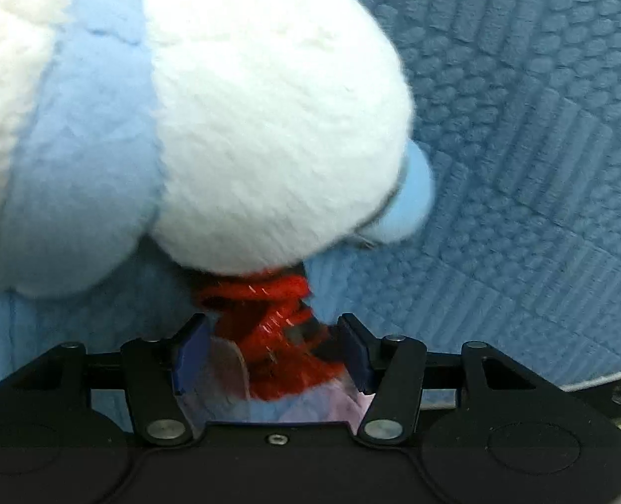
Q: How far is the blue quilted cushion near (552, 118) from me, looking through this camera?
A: 0.153 m
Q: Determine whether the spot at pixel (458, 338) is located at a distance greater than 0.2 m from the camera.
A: yes
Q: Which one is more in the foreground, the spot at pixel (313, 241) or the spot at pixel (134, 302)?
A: the spot at pixel (313, 241)
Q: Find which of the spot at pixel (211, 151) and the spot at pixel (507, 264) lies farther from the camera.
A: the spot at pixel (507, 264)
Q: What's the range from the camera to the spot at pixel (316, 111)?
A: 0.109 m
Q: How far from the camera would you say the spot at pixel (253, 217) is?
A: 0.121 m
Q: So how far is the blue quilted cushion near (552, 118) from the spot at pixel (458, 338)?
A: 0.161 m
